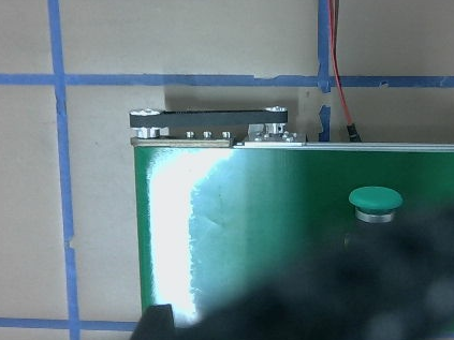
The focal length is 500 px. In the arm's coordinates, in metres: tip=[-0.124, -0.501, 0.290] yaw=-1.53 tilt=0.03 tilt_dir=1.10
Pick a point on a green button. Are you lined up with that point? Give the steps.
Green button: at (370, 198)
Spot straight below the gripper: (320, 312)
Gap right in the image ~ 0.047 m
Gap up in the image ~ -0.013 m (measured parallel to the ground, though from here the point appears above the landing spot)
Image right, in the arm's axes = (cos(yaw), sin(yaw)) = (cos(-1.53), sin(-1.53)) = (0.041, -0.999)
Image up, in the arm's axes = (-sin(yaw), cos(yaw)) = (0.999, 0.041)
Move = gap right * image right + gap up * image up = 0.047 * (0.041, -0.999) + (-0.013) * (0.999, 0.041) = (-0.011, -0.047) m
Target = tip + move = (-0.124, -0.501) + (-0.011, -0.047) = (-0.135, -0.548) m
Distance to move = sqrt((-0.011)**2 + (-0.047)**2) = 0.048 m
Lined up (within 0.02 m)? 0.048 >= 0.02, so no
